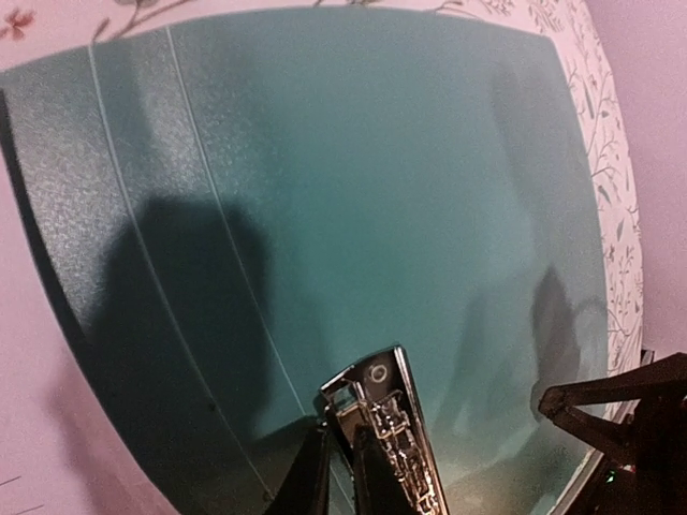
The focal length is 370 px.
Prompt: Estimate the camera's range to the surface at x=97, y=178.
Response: approximately 68 mm

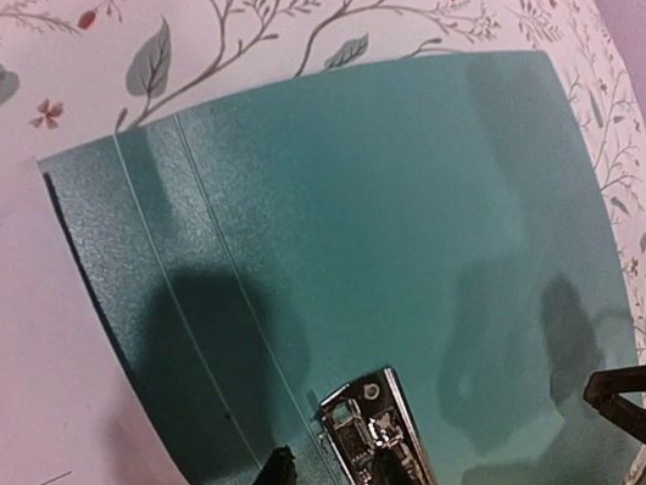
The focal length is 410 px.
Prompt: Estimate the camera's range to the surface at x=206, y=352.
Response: approximately 119 mm

